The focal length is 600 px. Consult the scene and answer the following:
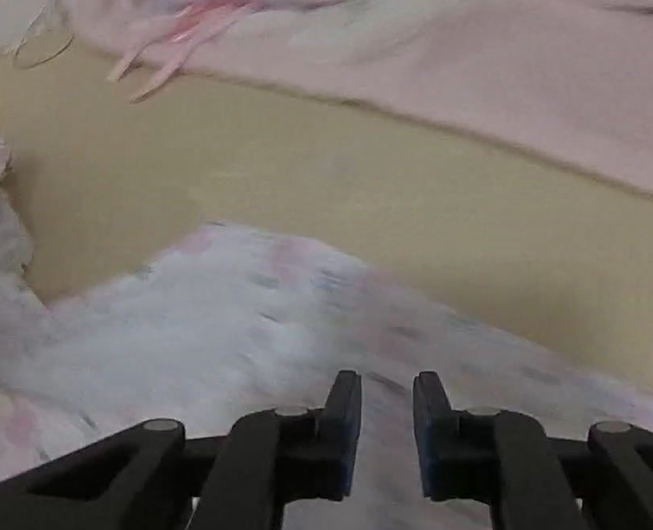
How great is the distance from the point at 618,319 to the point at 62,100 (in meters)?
0.35

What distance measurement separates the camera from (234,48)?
378 millimetres

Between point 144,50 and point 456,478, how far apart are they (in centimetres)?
38.3

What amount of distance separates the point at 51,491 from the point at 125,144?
0.28 m

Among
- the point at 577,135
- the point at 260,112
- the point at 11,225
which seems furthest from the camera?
the point at 260,112

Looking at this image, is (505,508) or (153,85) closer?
(505,508)

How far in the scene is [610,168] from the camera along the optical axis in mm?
288

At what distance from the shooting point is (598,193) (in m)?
0.28

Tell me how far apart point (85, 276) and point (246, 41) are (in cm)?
20.5

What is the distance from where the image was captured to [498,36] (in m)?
0.36

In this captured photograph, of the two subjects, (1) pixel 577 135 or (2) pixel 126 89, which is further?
(2) pixel 126 89

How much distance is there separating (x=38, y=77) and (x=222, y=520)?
417 mm

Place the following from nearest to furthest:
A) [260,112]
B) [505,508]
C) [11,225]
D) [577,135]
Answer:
[505,508]
[11,225]
[577,135]
[260,112]

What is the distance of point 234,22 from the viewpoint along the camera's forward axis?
393 mm

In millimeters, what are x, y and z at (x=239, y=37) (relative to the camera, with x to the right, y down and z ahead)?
(-61, -152, 383)

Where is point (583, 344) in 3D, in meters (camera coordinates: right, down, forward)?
(0.100, 0.032, 0.220)

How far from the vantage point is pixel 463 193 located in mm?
285

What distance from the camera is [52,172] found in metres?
0.31

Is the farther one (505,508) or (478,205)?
(478,205)

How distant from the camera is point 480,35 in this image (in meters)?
0.36

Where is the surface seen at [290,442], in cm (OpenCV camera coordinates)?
(-0.6, 2.9, 9.4)

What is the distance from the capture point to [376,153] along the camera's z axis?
12.13 inches
